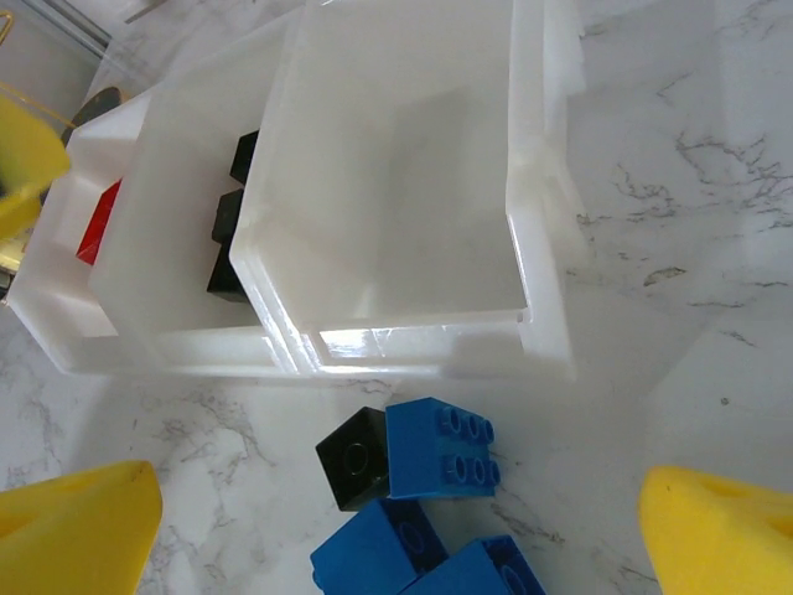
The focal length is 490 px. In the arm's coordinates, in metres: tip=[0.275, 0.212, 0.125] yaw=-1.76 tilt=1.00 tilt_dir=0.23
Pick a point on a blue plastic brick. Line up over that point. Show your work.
Blue plastic brick: pixel (439, 455)
Spot straight below the gripper: (562, 511)
Offset right in the picture ≈ -0.025 m
Offset up in the picture ≈ 0.016 m
Picture right, in the arm's axes = (cos(yaw), sin(yaw)) = (cos(-1.76), sin(-1.76)) = (-0.188, -0.982)
Picture up, in the arm's axes = (-sin(yaw), cos(yaw)) = (0.982, -0.188)
Move = offset right · picture right + offset up · picture up = -0.025 · (-0.188, -0.982) + 0.016 · (0.982, -0.188) = (0.020, 0.022) m
Target = tip + move = (0.275, 0.212) + (0.020, 0.022) = (0.295, 0.234) m
Distance to move = √(0.020² + 0.022²) = 0.030 m
Lined up already (within 0.02 m)? 0.030 ≥ 0.02, so no
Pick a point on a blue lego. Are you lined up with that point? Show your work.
Blue lego: pixel (491, 567)
Spot straight below the gripper: (562, 511)
Offset right in the picture ≈ -0.016 m
Offset up in the picture ≈ -0.017 m
Picture right, in the arm's axes = (cos(yaw), sin(yaw)) = (cos(-1.76), sin(-1.76)) = (-0.188, -0.982)
Picture up, in the arm's axes = (-sin(yaw), cos(yaw)) = (0.982, -0.188)
Move = offset right · picture right + offset up · picture up = -0.016 · (-0.188, -0.982) + (-0.017) · (0.982, -0.188) = (-0.014, 0.019) m
Target = tip + move = (0.275, 0.212) + (-0.014, 0.019) = (0.261, 0.231) m
Distance to move = √((-0.014)² + 0.019²) = 0.024 m
Lined up (within 0.02 m)? 0.024 ≥ 0.02, so no
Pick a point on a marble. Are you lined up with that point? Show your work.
Marble: pixel (682, 309)
Spot straight below the gripper: (562, 511)
Offset right in the picture ≈ 0.054 m
Offset up in the picture ≈ 0.067 m
Picture right, in the arm's axes = (cos(yaw), sin(yaw)) = (cos(-1.76), sin(-1.76)) = (-0.188, -0.982)
Picture up, in the arm's axes = (-sin(yaw), cos(yaw)) = (0.982, -0.188)
Move = offset right · picture right + offset up · picture up = 0.054 · (-0.188, -0.982) + 0.067 · (0.982, -0.188) = (0.056, -0.066) m
Target = tip + move = (0.275, 0.212) + (0.056, -0.066) = (0.331, 0.146) m
Distance to move = √(0.056² + (-0.066)²) = 0.087 m
Lined up (within 0.02 m)? 0.087 ≥ 0.02, so no
